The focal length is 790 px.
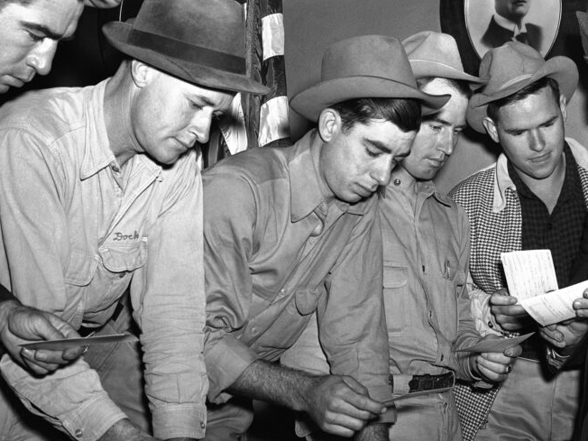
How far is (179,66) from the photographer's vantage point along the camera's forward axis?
7.57ft

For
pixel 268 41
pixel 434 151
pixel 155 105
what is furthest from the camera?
pixel 268 41

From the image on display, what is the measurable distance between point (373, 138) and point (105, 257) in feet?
3.29

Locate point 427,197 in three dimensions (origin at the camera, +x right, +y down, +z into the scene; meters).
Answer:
(0.56, -0.10, 3.31)

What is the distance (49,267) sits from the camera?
6.98ft

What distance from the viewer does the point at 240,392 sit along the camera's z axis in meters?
2.57

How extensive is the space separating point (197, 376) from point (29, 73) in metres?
0.97

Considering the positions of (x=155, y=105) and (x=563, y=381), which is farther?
(x=563, y=381)

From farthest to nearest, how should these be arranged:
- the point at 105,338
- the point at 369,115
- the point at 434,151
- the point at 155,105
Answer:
the point at 434,151
the point at 369,115
the point at 155,105
the point at 105,338

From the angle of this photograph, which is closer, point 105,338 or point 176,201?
point 105,338

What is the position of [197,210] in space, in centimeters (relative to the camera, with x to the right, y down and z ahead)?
(-30, -3, 253)

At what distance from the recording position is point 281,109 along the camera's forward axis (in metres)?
3.86

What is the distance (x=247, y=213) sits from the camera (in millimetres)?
2642

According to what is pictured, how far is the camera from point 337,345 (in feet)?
9.14

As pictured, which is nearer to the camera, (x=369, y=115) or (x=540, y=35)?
(x=369, y=115)

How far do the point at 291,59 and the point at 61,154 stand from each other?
324 cm

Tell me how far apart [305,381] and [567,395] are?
56.1 inches

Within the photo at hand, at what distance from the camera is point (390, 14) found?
15.9 ft

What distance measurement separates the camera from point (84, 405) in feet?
6.80

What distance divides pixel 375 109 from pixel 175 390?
1.17 m

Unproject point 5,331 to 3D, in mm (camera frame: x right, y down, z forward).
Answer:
(-709, 273, 2018)

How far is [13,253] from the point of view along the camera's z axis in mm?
2118

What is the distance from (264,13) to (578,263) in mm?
1982
